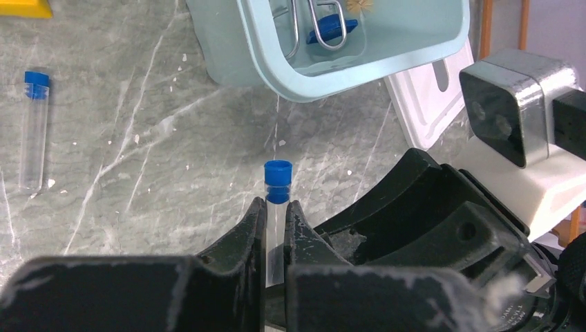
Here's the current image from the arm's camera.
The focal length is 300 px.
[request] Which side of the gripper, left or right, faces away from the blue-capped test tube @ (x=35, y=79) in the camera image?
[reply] right
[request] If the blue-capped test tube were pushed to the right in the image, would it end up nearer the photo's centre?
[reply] yes
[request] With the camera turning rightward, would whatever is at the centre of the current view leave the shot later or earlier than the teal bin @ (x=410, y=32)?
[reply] earlier
